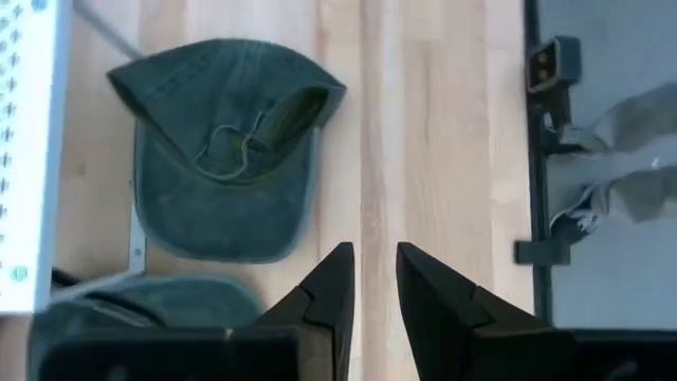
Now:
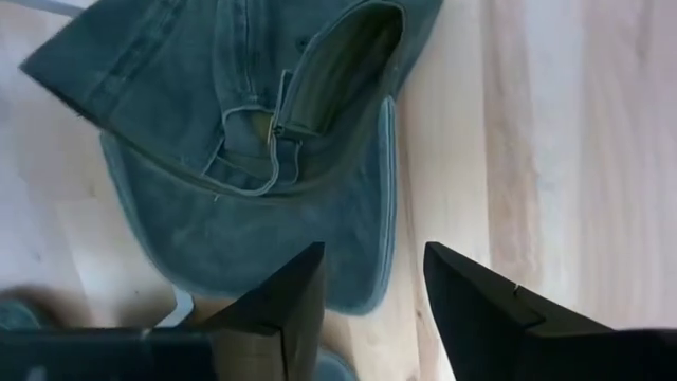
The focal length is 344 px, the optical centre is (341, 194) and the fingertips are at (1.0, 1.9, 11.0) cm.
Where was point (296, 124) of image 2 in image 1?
[264, 140]
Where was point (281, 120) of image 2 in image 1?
[255, 136]
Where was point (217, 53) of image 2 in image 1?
[225, 95]
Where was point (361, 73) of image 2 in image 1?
[299, 123]
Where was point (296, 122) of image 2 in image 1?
[264, 138]
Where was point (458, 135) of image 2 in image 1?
[347, 161]
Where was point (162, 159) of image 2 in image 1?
[176, 144]
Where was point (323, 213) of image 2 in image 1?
[267, 193]
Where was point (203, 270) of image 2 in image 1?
[171, 229]
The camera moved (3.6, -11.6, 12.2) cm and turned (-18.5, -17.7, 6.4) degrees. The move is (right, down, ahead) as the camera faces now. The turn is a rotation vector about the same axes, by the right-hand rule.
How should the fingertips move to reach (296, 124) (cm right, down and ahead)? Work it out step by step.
Match in image 1: (264, 140)
Lens distortion: small
With the camera's turn undone = (264, 140) rotated by (18.5, 17.7, -6.4) degrees = (357, 22)
Shift in y = 22 − 124 = -102 px
Pixels from centre = 22 − 194 = -172 px
Depth = (focal length × move down − pixels from centre × move ahead) / shift = (344 × (-11.6) − (-172) × 12.2) / (-102) = (-3990.4 − (-2098.4)) / (-102) = -1892 / (-102) = 18.5 cm
Right of the camera = (x − centre x) × depth / focal length = (296 − 341) × 18.5 / 344 = -2.4 cm
Down from the camera = (y − centre y) × depth / focal length = (124 − 194) × 18.5 / 344 = -3.8 cm
Offset = (right, down, depth) − fingertips = (-2.4, -3.8, 18.5) − (1.0, 1.9, 11.0) = (-3.4, -5.7, 7.5) cm
Would closing now pinch that exact spot? no
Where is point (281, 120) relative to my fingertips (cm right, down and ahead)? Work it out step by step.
Match in image 1: (255, 136)
Lens distortion: small
With the camera's turn undone = (255, 136) rotated by (18.5, 17.7, -6.4) degrees = (347, 19)
Shift in y = 19 − 120 = -101 px
Pixels from centre = 19 − 194 = -175 px
Depth = (focal length × move down − pixels from centre × move ahead) / shift = (344 × (-11.6) − (-175) × 12.2) / (-101) = (-3990.4 − (-2135)) / (-101) = -1855.4 / (-101) = 18.4 cm
Right of the camera = (x − centre x) × depth / focal length = (281 − 341) × 18.4 / 344 = -3.2 cm
Down from the camera = (y − centre y) × depth / focal length = (120 − 194) × 18.4 / 344 = -4.0 cm
Offset = (right, down, depth) − fingertips = (-3.2, -4.0, 18.4) − (1.0, 1.9, 11.0) = (-4.2, -5.9, 7.4) cm
Would closing now pinch that exact spot? no
